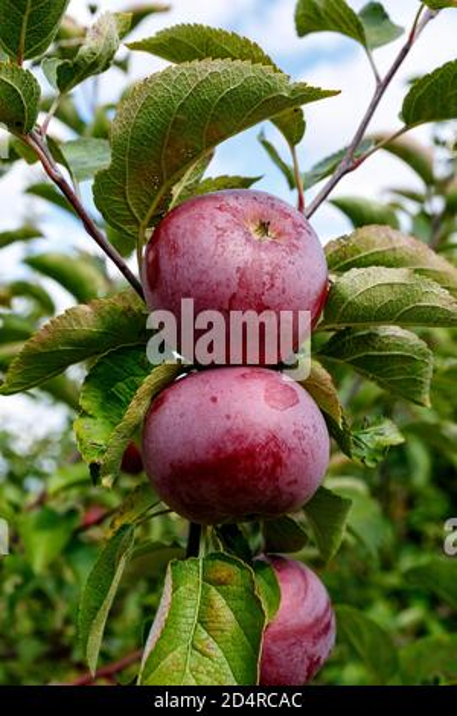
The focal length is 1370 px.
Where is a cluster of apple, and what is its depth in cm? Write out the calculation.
Location: (244, 405)
Edges: (217, 195), (281, 684)
Apparent size = sqrt((281 - 217)^2 + (684 - 195)^2) = 493 px
Physical size: about 20.2 cm
Distance = focal length * physical size / apparent size = 1370 * 20.2 / 493 = 56.1 cm
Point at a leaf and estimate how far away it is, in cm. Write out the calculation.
Location: (183, 130)
Edges: (95, 197), (271, 69)
Apparent size = sqrt((271 - 95)^2 + (197 - 69)^2) = 218 px
Physical size: about 9.0 cm
Distance = focal length * physical size / apparent size = 1370 * 9.0 / 218 = 56.6 cm
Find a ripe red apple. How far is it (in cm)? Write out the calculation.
Location: (235, 445)
Edges: (143, 448), (328, 442)
Apparent size = sqrt((328 - 143)^2 + (448 - 442)^2) = 185 px
Physical size: about 7.5 cm
Distance = focal length * physical size / apparent size = 1370 * 7.5 / 185 = 55.5 cm
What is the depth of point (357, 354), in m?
0.63
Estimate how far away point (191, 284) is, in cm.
55.9
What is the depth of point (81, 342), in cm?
59.6
